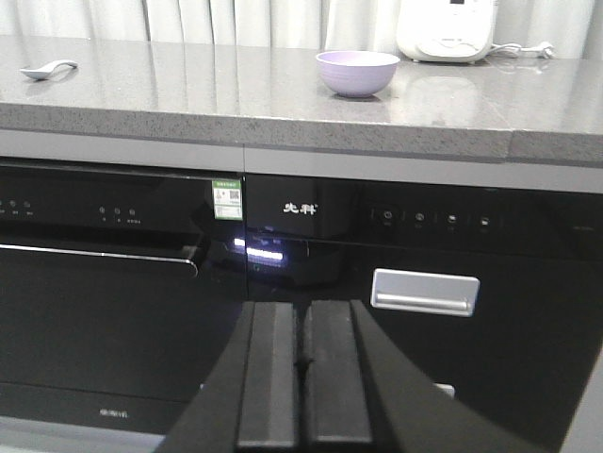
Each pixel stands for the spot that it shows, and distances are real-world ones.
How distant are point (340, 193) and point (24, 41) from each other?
0.988m

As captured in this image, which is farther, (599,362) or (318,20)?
(318,20)

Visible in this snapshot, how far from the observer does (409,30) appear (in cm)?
101.9

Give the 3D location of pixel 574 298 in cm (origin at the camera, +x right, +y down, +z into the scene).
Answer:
(42.9, 13.8, 73.7)

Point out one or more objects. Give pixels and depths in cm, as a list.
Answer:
- pale bluish-white spoon (49, 69): 82.7 cm
- small lavender bowl (357, 73): 70.7 cm

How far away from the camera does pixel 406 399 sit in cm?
7.5

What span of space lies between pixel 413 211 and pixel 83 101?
52.2 centimetres

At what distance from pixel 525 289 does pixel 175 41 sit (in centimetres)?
102.9

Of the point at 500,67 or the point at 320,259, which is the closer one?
the point at 320,259

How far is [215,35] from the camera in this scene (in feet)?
4.033

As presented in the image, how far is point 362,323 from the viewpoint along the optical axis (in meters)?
0.103

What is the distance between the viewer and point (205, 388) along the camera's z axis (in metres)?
0.083

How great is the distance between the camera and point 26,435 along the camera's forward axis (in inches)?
41.32

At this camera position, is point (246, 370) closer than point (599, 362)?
Yes

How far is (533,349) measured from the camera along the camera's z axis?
0.789m

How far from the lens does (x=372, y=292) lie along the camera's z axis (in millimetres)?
771

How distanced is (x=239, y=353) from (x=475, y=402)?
887mm

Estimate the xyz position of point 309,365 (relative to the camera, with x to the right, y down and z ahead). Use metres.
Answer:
(0.002, 0.030, 0.091)
